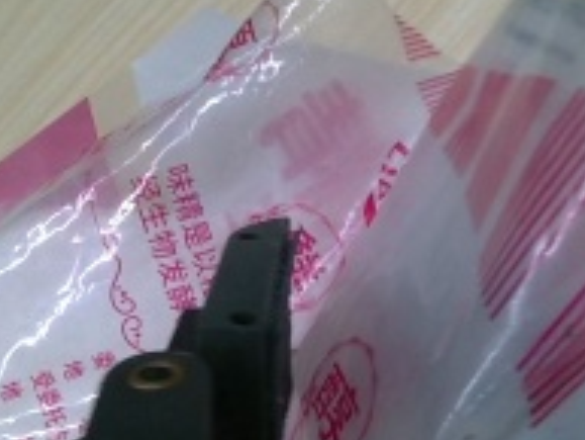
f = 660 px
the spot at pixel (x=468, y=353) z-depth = 70 mm
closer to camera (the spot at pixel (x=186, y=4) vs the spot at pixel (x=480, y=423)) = the spot at pixel (x=480, y=423)
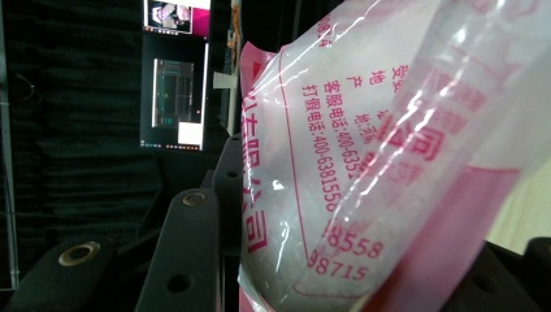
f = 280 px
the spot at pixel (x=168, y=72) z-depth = 1678 mm
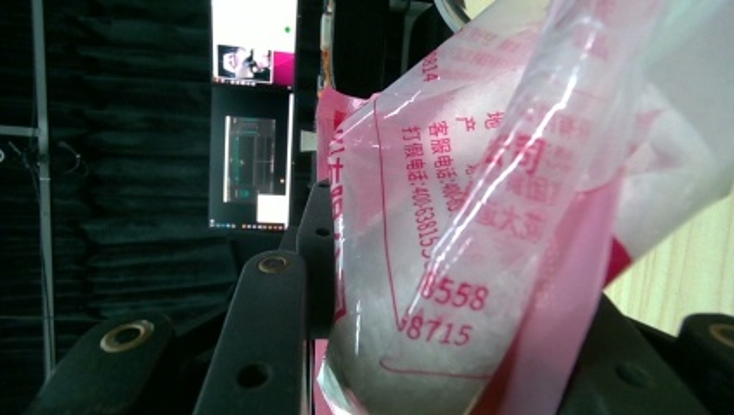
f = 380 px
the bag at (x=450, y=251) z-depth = 67 mm
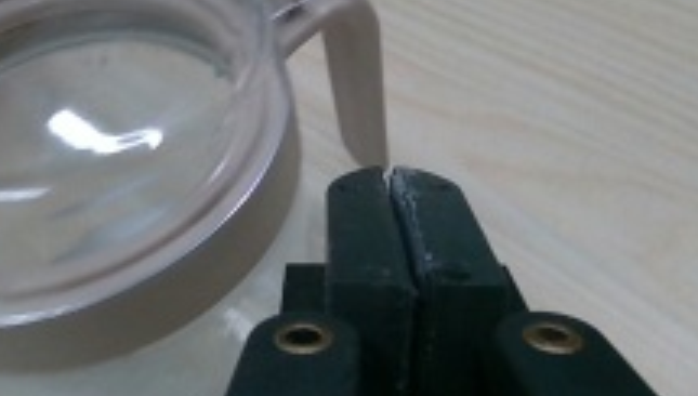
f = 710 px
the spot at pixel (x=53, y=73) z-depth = 124 mm
